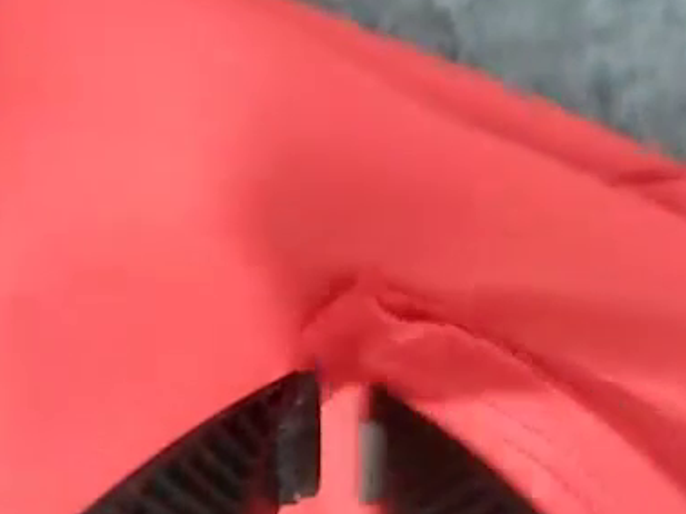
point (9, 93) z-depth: 108 millimeters.
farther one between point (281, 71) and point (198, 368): Point (198, 368).
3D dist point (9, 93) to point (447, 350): 72 millimeters.
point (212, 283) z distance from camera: 125 millimeters.
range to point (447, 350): 127 millimeters.
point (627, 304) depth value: 120 millimeters.
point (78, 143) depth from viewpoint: 112 millimeters.
